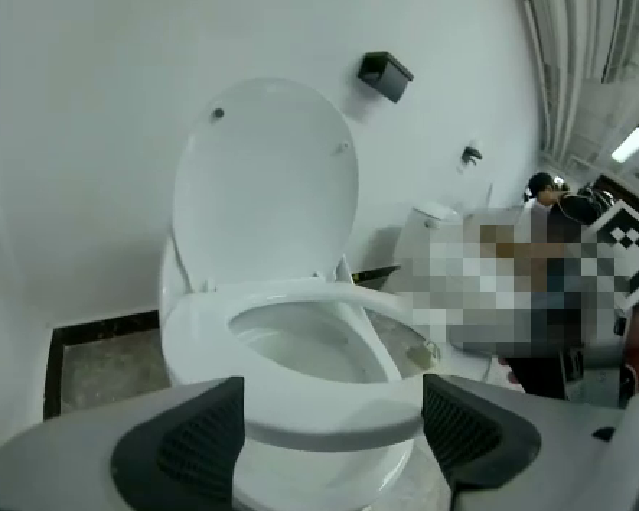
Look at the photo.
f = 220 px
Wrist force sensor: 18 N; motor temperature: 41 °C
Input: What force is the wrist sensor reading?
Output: The wrist force sensor reads 18 N.
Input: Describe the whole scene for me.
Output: A white toilet with its lid raised and seat down stands against a white wall, with the gripper's dark-padded jaws in front of it. Black fixtures are mounted on the wall, and another white fixture stands further along. On the right, a person in a dark cap and dark clothes is partly hidden by a pixelated patch.
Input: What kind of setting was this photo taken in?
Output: An indoor space with toilet fixtures
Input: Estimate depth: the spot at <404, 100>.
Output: Its depth is about 808 millimeters.
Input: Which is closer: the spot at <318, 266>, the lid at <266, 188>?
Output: The closer one is the lid at <266, 188>.
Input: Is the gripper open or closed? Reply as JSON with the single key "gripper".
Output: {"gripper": "open"}
